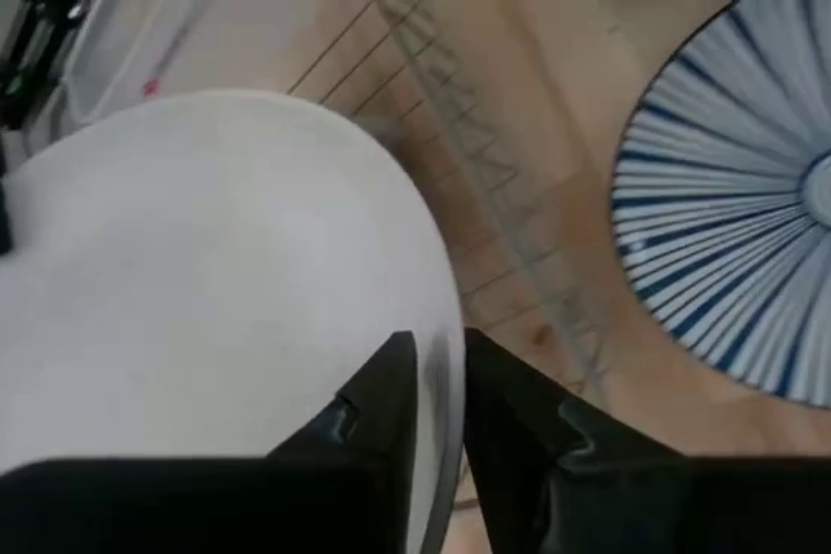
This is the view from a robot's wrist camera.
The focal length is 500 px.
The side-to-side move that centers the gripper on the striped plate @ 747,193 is 7 inches right.
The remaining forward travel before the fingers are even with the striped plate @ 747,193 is 7 inches.
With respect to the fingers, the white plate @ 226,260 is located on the left.
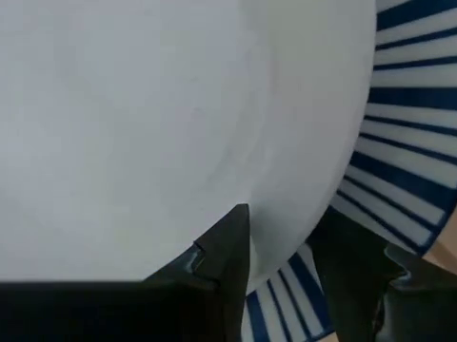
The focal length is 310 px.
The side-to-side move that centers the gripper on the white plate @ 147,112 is 2 inches left.
